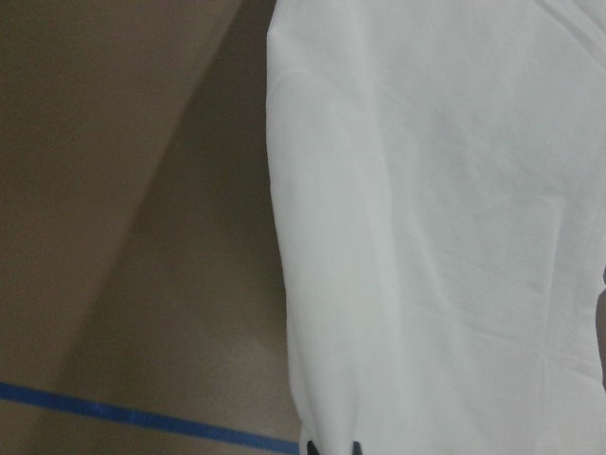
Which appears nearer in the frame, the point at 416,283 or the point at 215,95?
the point at 215,95

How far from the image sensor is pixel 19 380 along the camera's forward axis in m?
0.24

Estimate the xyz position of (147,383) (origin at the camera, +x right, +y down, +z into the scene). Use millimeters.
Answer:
(-92, 90, 258)

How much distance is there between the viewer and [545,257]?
337mm

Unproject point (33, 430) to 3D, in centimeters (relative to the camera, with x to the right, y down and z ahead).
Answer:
(-14.8, 11.0, 24.1)

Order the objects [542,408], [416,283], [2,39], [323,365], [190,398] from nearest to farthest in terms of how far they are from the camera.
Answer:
[323,365]
[2,39]
[190,398]
[416,283]
[542,408]

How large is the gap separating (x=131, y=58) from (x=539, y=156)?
28.5 centimetres

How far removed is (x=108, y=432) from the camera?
25.3cm

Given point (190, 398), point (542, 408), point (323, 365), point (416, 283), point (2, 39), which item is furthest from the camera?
point (542, 408)

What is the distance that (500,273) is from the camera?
0.33 m

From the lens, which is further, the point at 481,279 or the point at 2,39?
the point at 481,279

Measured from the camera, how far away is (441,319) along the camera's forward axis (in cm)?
31.3

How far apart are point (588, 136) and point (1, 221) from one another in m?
0.39

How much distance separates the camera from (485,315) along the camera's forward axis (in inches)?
12.86

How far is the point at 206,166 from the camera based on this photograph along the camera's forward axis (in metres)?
0.25

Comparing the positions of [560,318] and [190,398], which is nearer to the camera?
[190,398]

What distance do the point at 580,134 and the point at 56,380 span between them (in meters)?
0.39

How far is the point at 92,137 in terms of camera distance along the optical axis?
232 millimetres

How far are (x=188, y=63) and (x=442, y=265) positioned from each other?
0.21 metres

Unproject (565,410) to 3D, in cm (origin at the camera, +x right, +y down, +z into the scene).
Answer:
(21.1, 14.5, 35.2)

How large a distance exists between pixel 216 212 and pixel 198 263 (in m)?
0.03

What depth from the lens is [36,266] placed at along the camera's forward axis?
0.762 ft

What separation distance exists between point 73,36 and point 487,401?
1.148ft
